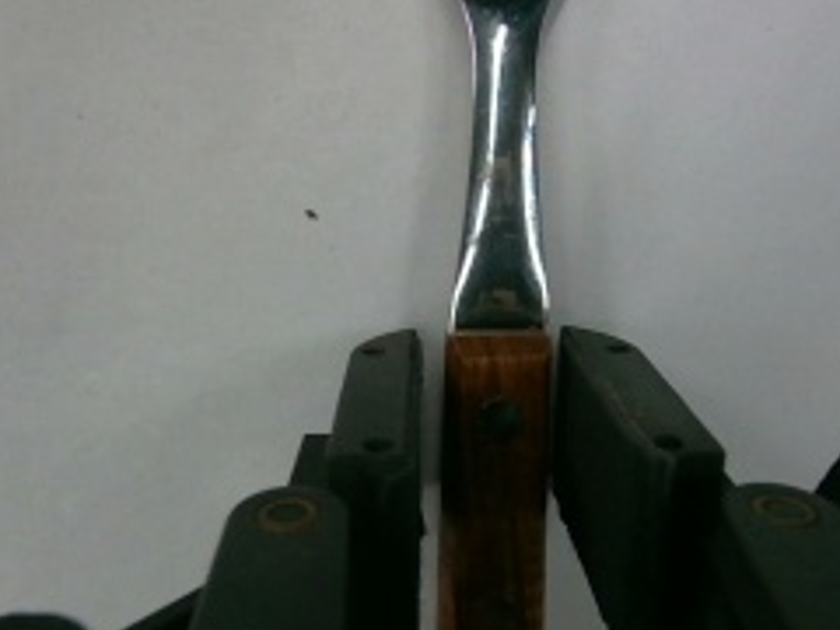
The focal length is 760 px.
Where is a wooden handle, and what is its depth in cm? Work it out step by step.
Location: (495, 400)
Edge pixels: (442, 544), (544, 547)
Span in pixels = sqrt((544 - 442)^2 + (547 - 544)^2) = 102 px
True span: about 1.2 cm
Depth = focal length * true span / span in pixels = 760 * 1.2 / 102 = 8.9 cm
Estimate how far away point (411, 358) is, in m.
0.090
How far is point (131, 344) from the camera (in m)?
0.108
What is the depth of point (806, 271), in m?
0.109
